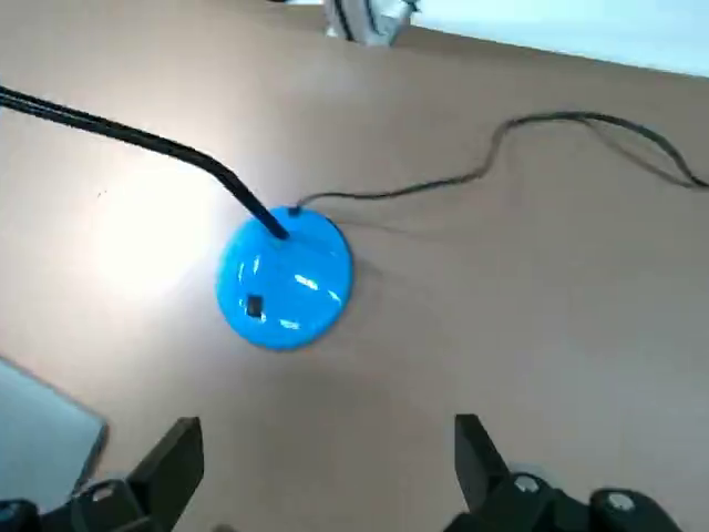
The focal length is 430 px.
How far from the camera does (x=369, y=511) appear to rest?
1.049ft

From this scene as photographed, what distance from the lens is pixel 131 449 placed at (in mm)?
378

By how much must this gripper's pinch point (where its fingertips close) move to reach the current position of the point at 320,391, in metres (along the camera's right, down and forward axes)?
(-0.021, 0.048, 0.199)

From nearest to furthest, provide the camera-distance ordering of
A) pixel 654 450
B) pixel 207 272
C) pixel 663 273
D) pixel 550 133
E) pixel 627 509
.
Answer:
1. pixel 627 509
2. pixel 654 450
3. pixel 663 273
4. pixel 550 133
5. pixel 207 272

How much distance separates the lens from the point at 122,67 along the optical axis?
0.53m

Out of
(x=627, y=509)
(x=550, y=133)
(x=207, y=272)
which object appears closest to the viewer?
(x=627, y=509)

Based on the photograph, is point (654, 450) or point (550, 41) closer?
point (654, 450)

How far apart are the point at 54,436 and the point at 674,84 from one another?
0.63 metres

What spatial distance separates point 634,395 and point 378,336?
190 millimetres

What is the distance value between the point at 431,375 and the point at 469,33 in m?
0.34

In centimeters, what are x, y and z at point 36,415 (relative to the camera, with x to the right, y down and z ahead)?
(-30.6, 14.1, 40.7)

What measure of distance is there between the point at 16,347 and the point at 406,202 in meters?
0.42

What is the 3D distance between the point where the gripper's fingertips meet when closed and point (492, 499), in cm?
7.5

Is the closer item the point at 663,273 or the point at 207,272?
the point at 663,273

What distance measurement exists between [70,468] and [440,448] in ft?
1.08

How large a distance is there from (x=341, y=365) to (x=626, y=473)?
0.21m

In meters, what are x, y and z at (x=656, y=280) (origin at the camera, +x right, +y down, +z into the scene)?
(0.226, 0.010, 0.319)

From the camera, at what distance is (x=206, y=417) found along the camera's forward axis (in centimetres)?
37.1

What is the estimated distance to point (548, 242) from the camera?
0.35 metres

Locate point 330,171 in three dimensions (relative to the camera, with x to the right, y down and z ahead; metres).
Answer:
(-0.024, -0.093, 0.413)

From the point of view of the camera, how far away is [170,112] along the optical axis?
0.48m

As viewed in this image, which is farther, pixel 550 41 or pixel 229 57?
pixel 229 57

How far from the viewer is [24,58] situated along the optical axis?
57.4 cm

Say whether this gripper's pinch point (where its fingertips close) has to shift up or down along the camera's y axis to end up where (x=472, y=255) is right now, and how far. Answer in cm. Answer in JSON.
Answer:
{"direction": "up", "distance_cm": 6.5}

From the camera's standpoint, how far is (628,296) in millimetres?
321

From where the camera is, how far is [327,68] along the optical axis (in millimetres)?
451

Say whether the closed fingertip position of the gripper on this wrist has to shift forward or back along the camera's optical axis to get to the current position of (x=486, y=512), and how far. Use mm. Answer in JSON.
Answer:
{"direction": "back", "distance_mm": 72}
